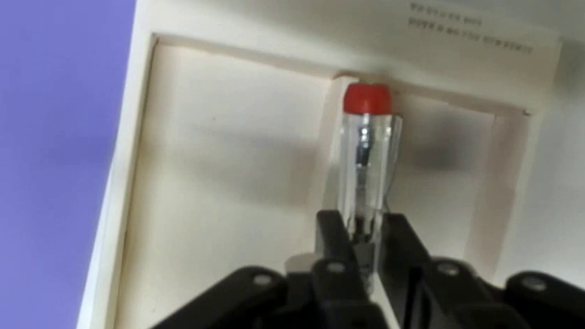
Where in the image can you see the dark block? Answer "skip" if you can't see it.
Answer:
skip
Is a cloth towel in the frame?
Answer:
no
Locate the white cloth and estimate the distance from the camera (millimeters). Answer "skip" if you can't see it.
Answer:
skip
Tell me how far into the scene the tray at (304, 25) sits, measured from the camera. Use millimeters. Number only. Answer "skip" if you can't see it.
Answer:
210
